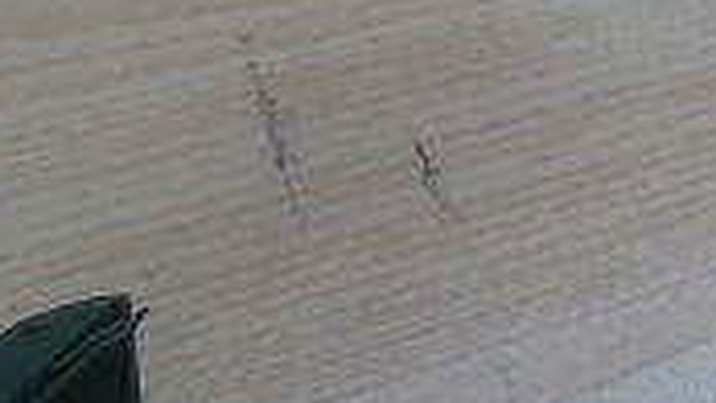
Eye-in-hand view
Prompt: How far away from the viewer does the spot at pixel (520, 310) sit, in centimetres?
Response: 12.5 cm

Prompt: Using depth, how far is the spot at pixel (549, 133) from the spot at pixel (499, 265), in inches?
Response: 1.0 in

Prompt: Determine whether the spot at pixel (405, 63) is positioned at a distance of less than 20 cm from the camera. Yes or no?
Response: yes

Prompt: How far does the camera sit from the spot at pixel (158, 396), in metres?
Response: 0.122 m

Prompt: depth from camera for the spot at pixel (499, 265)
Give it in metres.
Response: 0.129 m

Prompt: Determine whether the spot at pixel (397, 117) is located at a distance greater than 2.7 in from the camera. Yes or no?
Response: yes

